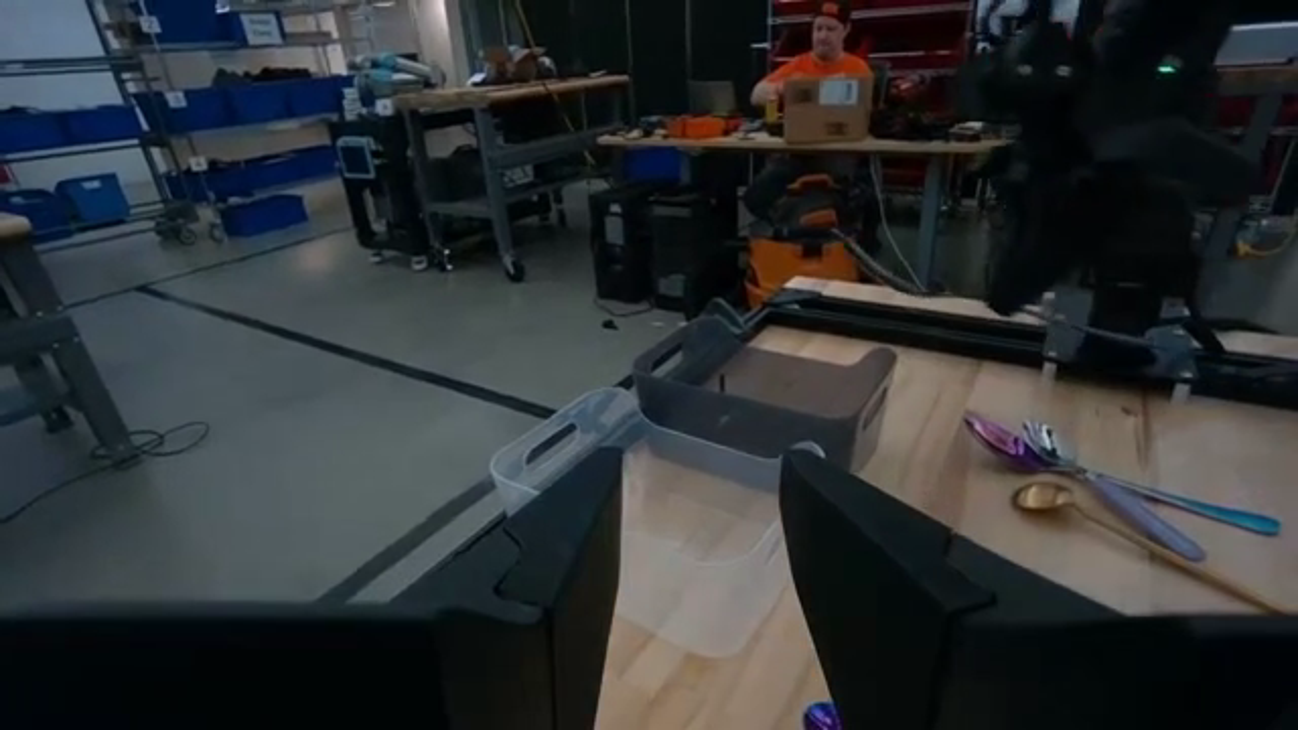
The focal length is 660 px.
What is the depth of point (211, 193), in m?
4.918
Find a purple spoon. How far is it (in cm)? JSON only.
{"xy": [1002, 443], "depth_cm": 53.8}
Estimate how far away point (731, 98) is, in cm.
325.2
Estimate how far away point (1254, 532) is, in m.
0.446
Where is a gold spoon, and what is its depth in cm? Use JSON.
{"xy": [1039, 497], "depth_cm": 49.0}
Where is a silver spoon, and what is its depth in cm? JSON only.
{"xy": [1124, 503], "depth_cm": 47.5}
